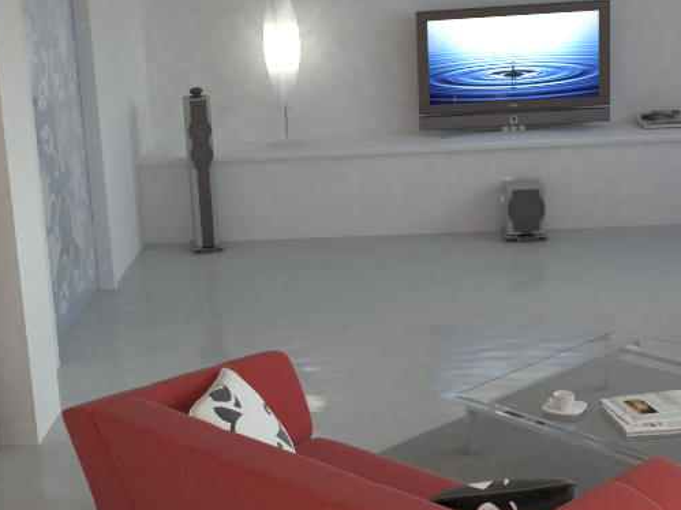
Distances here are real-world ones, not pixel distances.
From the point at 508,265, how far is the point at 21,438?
3.70 m

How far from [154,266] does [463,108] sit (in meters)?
2.56

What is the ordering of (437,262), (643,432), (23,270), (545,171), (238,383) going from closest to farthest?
(238,383), (643,432), (23,270), (437,262), (545,171)

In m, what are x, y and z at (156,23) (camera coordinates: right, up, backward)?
(-1.41, 1.78, -9.16)

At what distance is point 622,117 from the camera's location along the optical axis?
9.25m

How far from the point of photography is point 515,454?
5152mm

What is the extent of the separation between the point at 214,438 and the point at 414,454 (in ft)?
5.75

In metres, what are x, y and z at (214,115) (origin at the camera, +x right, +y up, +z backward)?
(-0.97, 1.09, -9.33)

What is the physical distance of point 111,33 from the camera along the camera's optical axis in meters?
8.06

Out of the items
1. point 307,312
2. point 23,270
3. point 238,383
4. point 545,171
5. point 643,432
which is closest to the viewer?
point 238,383

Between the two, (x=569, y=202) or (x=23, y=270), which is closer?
(x=23, y=270)

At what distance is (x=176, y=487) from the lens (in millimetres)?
3631

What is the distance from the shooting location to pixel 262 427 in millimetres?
4056

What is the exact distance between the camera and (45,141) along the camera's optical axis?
670 cm

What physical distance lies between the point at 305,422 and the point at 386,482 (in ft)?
1.66

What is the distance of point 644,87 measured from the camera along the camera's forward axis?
9.19 m

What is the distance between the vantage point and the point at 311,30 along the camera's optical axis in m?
9.15

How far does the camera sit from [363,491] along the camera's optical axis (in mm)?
3223

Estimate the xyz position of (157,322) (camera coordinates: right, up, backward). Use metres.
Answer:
(-1.08, -0.40, -7.11)

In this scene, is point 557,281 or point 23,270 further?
point 557,281

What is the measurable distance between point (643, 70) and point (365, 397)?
14.5 ft

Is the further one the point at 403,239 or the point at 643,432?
the point at 403,239

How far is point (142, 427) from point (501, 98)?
231 inches
